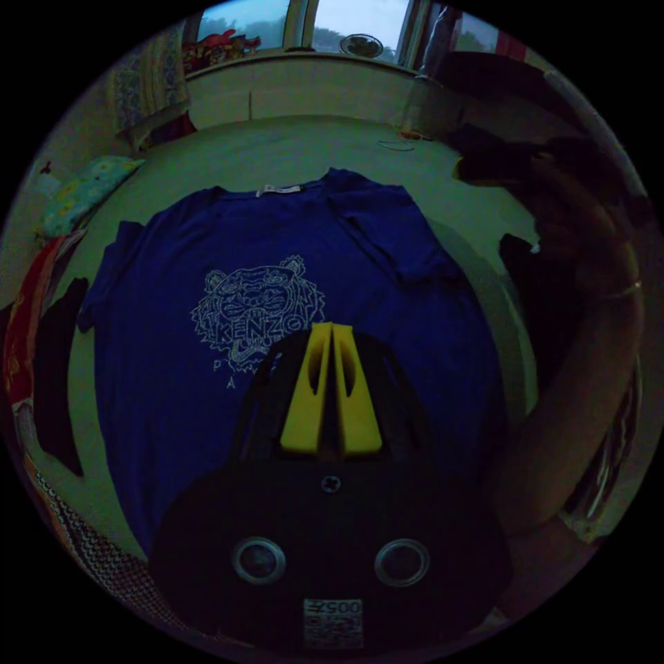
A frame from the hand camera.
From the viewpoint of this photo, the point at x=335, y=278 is 342 millimeters away.
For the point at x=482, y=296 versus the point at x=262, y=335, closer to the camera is the point at x=262, y=335.
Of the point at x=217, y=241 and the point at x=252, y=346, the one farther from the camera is the point at x=217, y=241.
